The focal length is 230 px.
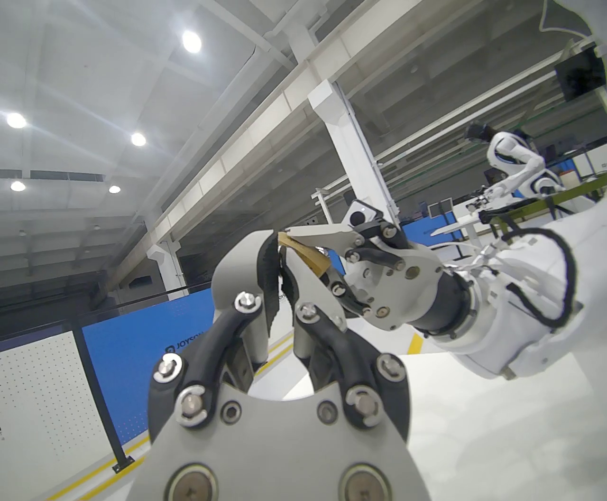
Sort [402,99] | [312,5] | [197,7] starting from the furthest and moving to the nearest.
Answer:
[402,99] → [312,5] → [197,7]

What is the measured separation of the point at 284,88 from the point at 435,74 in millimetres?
4843

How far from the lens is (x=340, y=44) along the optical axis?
5.795 meters

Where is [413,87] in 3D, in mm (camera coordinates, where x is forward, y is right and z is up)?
(7183, 4209, 5513)

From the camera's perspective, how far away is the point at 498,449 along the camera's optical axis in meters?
0.266

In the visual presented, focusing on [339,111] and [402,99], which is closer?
[339,111]

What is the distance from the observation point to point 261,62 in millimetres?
6947

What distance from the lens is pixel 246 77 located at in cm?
717.8

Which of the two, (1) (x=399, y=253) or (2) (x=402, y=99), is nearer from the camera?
(1) (x=399, y=253)

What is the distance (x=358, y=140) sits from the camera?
21.082ft

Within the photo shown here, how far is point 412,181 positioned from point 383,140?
2050mm

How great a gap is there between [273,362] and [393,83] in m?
9.316

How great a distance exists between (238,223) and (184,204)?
2.773 m

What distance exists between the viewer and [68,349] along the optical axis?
147.5cm

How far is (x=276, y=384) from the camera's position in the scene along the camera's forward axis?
6.663 feet

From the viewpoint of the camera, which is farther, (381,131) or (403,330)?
(381,131)

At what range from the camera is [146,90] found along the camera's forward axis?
6023 millimetres

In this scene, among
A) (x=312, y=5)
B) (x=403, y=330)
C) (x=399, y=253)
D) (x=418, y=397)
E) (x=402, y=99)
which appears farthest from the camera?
(x=402, y=99)

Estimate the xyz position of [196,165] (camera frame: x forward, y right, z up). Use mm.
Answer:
(9974, -4037, 3890)

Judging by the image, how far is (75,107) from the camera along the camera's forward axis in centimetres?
541.5

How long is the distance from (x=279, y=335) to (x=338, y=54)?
722.5cm

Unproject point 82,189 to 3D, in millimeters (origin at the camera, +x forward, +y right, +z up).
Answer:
(7873, -7466, 2331)

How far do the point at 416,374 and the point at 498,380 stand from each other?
15.1cm
